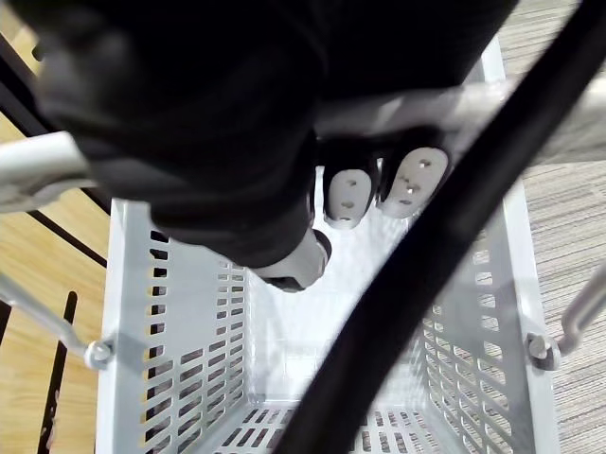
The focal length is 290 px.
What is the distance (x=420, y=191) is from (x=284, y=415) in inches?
12.47

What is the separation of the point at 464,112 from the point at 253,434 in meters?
0.326

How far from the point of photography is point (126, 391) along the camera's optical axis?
19.3 centimetres

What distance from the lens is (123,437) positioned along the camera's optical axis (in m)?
0.189

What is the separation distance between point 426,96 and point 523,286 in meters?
0.140

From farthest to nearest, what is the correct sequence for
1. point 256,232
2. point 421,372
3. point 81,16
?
point 421,372 > point 256,232 > point 81,16

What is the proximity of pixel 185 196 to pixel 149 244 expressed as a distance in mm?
179

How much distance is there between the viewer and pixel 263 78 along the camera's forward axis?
0.163 ft

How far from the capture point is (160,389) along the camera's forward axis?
22.4 centimetres

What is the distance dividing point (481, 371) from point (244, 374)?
10.05 inches

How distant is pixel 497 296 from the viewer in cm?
17.9

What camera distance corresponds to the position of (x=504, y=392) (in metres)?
0.179

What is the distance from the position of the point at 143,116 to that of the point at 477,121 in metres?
0.081

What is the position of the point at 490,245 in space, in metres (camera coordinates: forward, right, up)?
(0.181, 0.124, -0.005)

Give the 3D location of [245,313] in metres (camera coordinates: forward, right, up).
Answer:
(0.356, -0.062, -0.094)

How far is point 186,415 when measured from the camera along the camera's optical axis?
248 millimetres

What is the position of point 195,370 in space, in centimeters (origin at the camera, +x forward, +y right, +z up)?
(26.3, -9.2, -12.2)

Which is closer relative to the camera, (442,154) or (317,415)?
(317,415)

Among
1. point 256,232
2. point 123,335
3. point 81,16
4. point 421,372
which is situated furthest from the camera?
point 421,372

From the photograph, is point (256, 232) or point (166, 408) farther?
point (166, 408)

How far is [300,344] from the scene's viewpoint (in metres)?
0.360

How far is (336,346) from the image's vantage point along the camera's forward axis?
0.183 ft

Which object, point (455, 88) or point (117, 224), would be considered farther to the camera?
point (117, 224)
